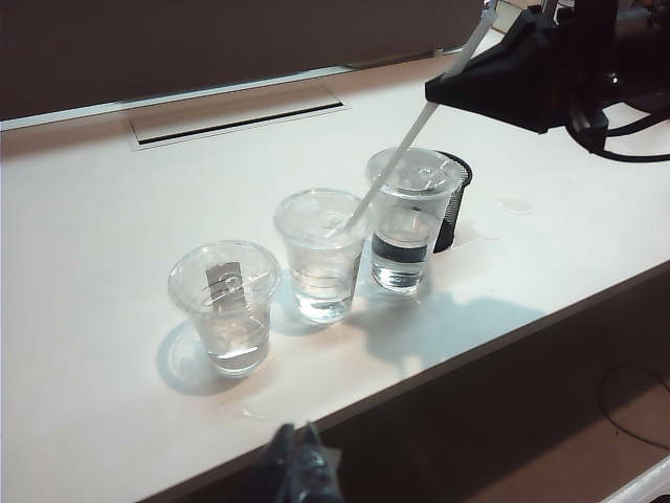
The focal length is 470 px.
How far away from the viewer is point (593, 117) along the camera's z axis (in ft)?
0.934

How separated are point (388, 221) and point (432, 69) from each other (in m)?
0.708

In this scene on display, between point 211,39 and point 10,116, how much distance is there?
357 mm

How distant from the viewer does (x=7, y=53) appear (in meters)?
0.721

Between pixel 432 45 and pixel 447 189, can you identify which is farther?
pixel 432 45

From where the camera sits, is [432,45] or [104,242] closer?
[104,242]

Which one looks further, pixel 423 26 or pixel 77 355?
pixel 423 26

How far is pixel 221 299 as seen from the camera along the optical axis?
0.413m

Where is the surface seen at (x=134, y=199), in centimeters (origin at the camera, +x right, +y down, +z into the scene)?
(-29.5, -7.5, 67.2)

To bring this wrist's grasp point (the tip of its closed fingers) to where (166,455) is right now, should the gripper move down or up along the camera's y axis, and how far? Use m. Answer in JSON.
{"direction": "down", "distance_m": 0.134}

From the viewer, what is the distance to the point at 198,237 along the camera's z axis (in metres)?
0.616

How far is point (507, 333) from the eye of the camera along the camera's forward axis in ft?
1.695

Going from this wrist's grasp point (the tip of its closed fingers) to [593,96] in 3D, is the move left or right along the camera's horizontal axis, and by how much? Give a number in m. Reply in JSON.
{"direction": "right", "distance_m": 0.166}

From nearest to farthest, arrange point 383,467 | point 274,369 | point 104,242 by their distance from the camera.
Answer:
point 274,369, point 104,242, point 383,467

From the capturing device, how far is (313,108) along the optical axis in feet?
2.951

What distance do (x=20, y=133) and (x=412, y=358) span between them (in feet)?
2.464

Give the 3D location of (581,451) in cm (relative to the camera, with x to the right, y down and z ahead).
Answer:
(58.1, 48.5, 116.8)

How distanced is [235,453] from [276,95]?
0.711 meters

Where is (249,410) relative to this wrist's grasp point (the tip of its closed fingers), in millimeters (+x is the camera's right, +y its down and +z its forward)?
(-78, 107, 344)

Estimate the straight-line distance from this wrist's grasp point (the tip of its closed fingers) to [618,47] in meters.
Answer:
0.313

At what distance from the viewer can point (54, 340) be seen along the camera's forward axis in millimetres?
490

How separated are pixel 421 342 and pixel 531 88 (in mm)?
279

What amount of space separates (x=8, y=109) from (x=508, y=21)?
113.6 centimetres

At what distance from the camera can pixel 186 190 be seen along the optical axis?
691 millimetres

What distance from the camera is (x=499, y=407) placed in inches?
49.27

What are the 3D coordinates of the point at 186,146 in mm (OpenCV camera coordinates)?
(-258, -175, 782)

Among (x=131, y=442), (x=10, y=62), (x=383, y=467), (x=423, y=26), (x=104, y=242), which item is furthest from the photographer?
(x=383, y=467)
